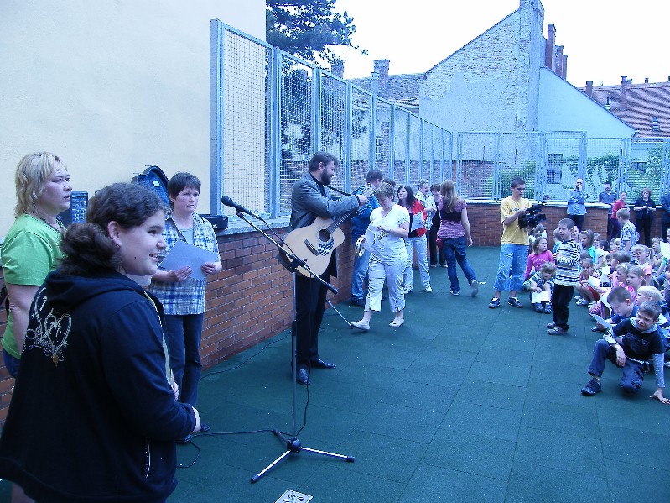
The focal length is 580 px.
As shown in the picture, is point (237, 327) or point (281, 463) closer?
point (281, 463)

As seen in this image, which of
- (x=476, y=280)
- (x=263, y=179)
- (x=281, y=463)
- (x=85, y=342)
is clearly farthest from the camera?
(x=476, y=280)

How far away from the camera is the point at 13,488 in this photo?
2.55 m

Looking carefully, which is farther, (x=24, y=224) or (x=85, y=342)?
(x=24, y=224)

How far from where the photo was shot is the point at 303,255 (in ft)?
17.5

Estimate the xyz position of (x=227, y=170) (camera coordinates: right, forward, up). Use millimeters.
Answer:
(-1089, 5904, 825)

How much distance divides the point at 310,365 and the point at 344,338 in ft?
4.21

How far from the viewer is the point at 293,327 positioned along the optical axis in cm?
400

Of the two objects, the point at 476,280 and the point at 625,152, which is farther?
the point at 625,152

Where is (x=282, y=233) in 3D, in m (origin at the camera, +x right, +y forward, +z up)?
(-0.62, 6.78, 0.20)

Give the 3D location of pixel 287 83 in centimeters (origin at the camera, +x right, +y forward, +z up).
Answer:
(-56, 678, 195)

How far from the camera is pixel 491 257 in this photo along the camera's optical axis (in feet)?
46.8

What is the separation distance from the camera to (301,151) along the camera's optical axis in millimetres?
7322

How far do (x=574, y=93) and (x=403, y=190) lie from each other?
2382 cm

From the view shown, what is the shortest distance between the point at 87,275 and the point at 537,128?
3077 centimetres

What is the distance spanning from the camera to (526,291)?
32.7 feet

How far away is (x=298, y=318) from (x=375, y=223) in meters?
2.21

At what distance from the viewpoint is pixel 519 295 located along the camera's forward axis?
9.61 metres

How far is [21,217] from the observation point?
9.21ft

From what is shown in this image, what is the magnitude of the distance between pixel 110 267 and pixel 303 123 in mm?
5749

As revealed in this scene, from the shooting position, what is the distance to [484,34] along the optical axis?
26519 mm

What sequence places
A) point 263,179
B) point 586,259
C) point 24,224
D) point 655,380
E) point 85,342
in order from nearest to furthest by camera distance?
point 85,342
point 24,224
point 655,380
point 263,179
point 586,259

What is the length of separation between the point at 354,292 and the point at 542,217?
3.06m
